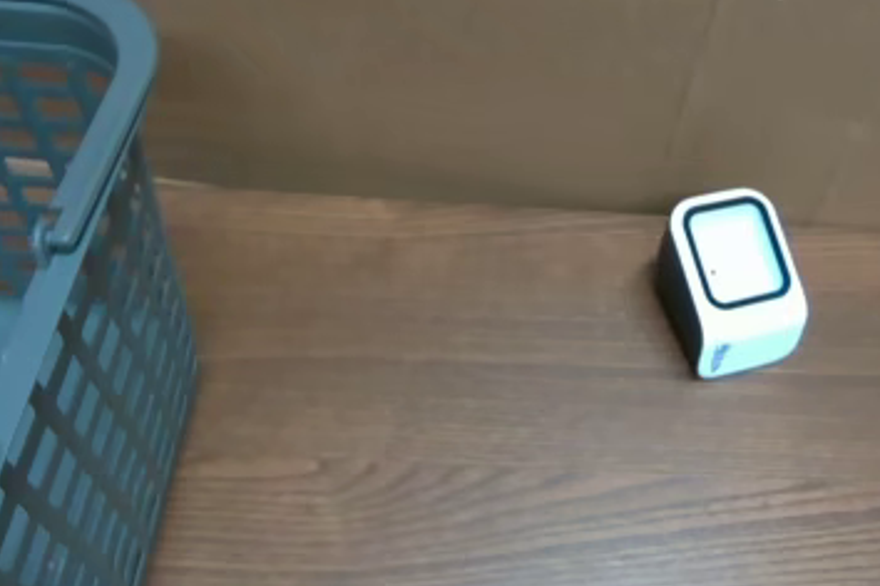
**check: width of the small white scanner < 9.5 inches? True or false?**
true

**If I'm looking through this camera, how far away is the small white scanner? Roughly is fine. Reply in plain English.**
Estimated at 24 inches.

